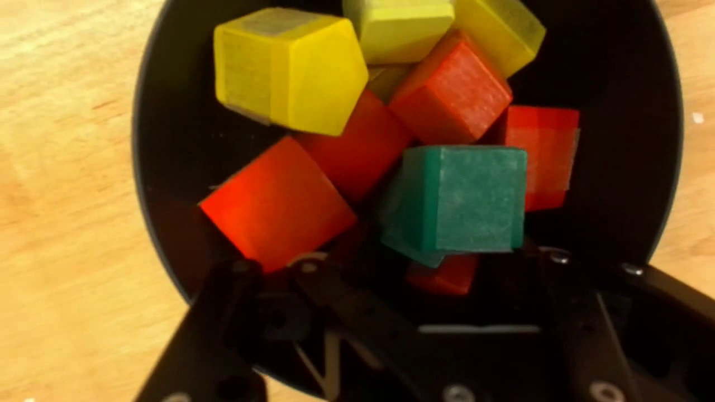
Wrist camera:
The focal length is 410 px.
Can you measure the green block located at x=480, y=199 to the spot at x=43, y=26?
19.6 centimetres
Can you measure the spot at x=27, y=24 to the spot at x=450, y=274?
20.5 centimetres
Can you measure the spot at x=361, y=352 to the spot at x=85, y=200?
16.7 centimetres
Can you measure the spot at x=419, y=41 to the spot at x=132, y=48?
12.7 centimetres
